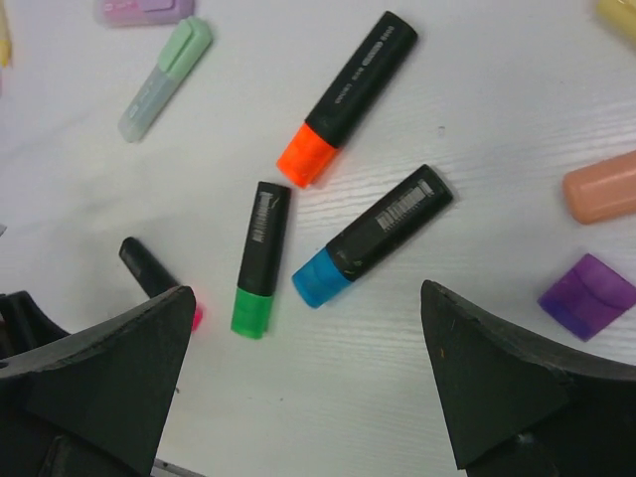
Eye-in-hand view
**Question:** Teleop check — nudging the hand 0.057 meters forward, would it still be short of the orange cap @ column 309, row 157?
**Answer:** yes

